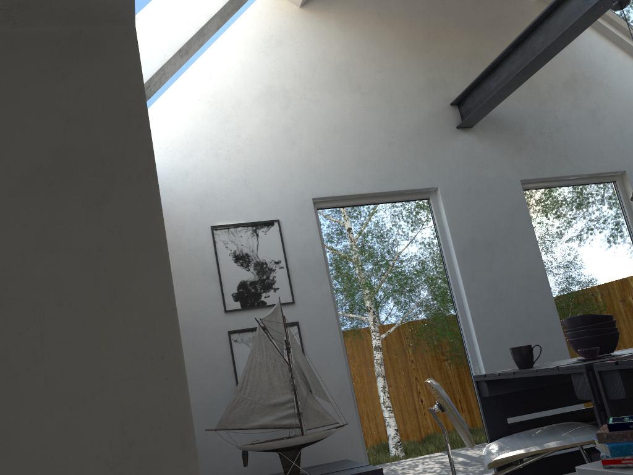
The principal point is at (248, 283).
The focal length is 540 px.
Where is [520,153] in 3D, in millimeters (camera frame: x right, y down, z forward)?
(2100, -1001, 4168)

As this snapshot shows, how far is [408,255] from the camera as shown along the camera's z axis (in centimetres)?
390

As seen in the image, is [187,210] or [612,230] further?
[612,230]

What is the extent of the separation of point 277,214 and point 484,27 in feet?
8.07

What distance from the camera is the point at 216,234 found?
11.7ft

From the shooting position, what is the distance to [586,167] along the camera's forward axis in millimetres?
4254

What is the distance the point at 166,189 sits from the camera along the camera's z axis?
3.57 meters

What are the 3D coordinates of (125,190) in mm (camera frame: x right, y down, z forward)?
(-377, -284, 1656)

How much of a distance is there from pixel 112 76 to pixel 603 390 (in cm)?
210

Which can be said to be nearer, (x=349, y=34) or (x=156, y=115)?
(x=156, y=115)

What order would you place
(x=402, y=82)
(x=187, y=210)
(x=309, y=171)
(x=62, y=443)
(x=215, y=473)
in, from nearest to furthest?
(x=62, y=443)
(x=215, y=473)
(x=187, y=210)
(x=309, y=171)
(x=402, y=82)

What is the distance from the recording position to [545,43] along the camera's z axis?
10.7ft

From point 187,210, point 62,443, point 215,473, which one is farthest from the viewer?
point 187,210

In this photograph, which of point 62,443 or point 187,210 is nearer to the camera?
point 62,443

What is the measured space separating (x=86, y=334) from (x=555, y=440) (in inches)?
80.7

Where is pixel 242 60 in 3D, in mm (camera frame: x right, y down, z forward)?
(-38, -1605, 3897)

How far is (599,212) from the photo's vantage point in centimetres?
427

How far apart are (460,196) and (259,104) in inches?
63.3

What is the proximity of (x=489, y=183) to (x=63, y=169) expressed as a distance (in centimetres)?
340

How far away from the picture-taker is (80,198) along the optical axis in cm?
162

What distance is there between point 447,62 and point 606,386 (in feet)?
10.00

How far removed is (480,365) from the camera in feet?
12.3

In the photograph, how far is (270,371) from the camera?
117 inches
